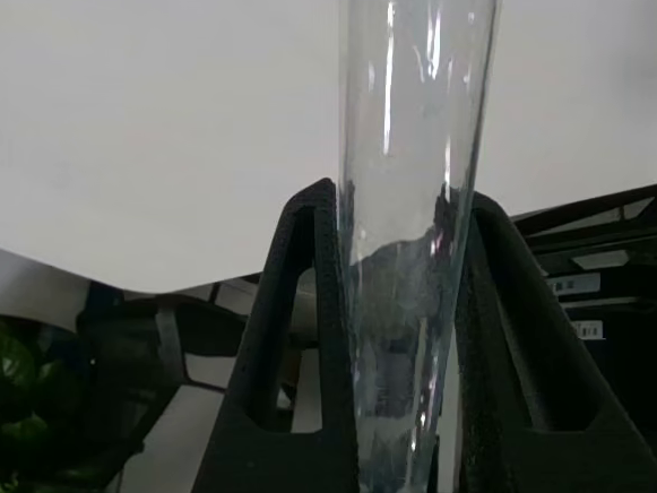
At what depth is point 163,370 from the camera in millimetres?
1942

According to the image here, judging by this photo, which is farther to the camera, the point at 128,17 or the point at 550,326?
the point at 128,17

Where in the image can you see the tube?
(421,115)

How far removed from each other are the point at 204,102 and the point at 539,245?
0.178m

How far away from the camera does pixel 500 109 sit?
0.242 m

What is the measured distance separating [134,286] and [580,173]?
335 mm

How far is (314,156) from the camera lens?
292mm

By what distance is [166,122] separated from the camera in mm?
282

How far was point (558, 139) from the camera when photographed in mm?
256

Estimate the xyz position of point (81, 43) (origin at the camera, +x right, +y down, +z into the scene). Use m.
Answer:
(-0.082, -0.067, 0.241)

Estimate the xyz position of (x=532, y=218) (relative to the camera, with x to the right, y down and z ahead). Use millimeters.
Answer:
(91, -12, 325)

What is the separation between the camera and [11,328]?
2166mm

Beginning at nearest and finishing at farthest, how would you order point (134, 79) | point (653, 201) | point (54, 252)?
point (134, 79), point (653, 201), point (54, 252)

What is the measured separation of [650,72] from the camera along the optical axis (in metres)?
0.214

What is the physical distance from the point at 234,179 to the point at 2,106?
9.8 cm

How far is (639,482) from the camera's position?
0.243 feet

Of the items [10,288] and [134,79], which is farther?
[10,288]

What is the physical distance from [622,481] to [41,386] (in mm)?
2206
